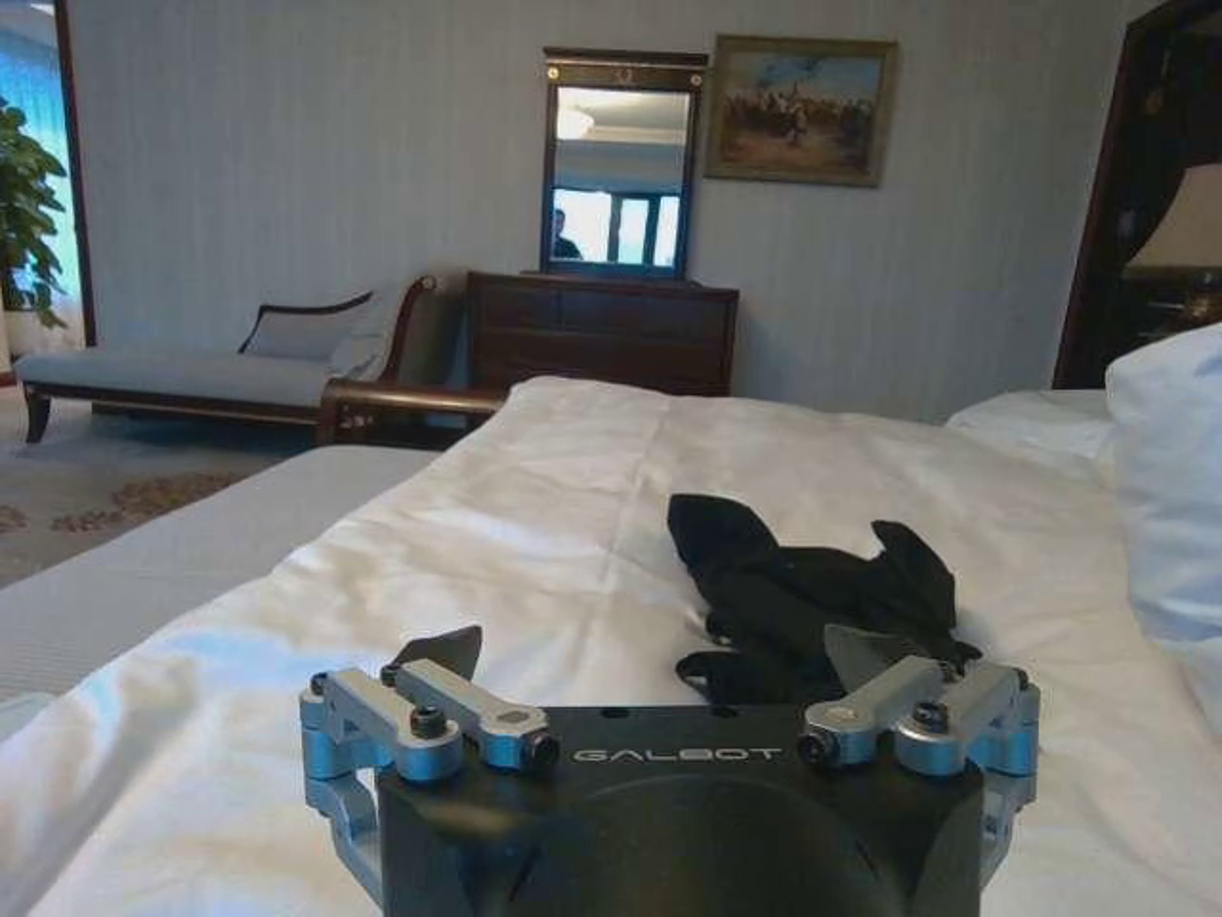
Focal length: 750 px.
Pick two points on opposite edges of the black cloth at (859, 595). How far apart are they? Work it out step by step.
True size ≈ 19.6 cm
Edges: (705, 599), (953, 593)
Size in pixels = √((953 - 705)² + (599 - 593)²) = 248 px
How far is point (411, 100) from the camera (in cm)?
352.2
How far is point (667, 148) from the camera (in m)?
3.46
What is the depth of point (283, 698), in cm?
43.8
